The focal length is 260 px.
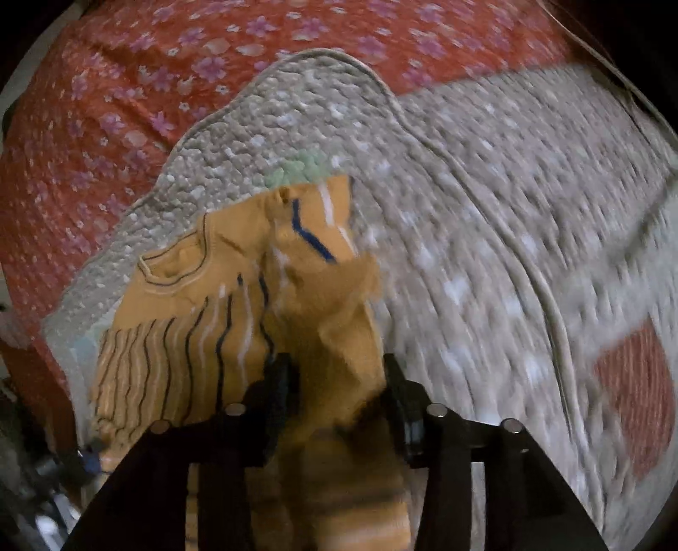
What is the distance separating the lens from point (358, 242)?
0.174 metres

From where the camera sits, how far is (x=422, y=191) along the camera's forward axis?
164 millimetres

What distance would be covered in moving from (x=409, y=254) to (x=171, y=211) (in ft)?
0.956

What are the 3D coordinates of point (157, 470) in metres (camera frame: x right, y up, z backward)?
(-0.050, -0.051, -0.048)

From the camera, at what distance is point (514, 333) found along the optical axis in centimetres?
10.1

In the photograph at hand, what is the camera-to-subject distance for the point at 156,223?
281mm

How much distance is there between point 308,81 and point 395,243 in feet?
0.646

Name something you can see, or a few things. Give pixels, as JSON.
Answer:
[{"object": "red flowered bedsheet", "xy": [127, 106]}]

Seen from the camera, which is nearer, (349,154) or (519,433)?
(519,433)

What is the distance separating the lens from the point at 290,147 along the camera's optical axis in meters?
0.236

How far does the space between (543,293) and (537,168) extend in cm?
11.8

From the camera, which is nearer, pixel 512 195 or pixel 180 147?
pixel 512 195

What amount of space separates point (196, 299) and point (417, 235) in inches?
8.29

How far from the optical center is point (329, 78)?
0.198m

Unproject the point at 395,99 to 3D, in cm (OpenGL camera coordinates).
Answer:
(6.2, 19.2, -20.5)

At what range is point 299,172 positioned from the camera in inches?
9.21

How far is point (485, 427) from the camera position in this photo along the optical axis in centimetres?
6.9

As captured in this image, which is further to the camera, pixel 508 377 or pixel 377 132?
pixel 377 132
